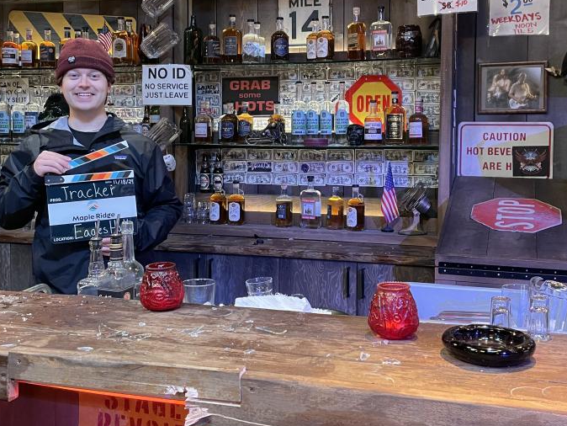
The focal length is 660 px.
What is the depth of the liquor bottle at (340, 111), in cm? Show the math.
Edge pixels: (339, 81), (342, 135)
Actual span ≈ 26.9 cm
Apparent span = √((342 − 339)² + (135 − 81)²) = 54 px
Depth = focal length × actual span / apparent span = 660 × 26.9 / 54 = 328.8 cm
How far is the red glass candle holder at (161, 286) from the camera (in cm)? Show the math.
Edge pixels: (161, 261), (161, 312)
Actual span ≈ 11.0 cm
Apparent span = 312 − 261 = 51 px
Depth = focal length × actual span / apparent span = 660 × 11.0 / 51 = 142.4 cm
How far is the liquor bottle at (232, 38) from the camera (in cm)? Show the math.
Edge pixels: (231, 14), (231, 61)
Actual span ≈ 24.5 cm
Apparent span = 61 − 14 = 47 px
Depth = focal length × actual span / apparent span = 660 × 24.5 / 47 = 344.0 cm
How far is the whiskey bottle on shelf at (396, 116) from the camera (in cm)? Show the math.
Edge pixels: (395, 91), (395, 142)
Actual span ≈ 24.6 cm
Apparent span = 142 − 91 = 51 px
Depth = focal length × actual span / apparent span = 660 × 24.6 / 51 = 318.4 cm
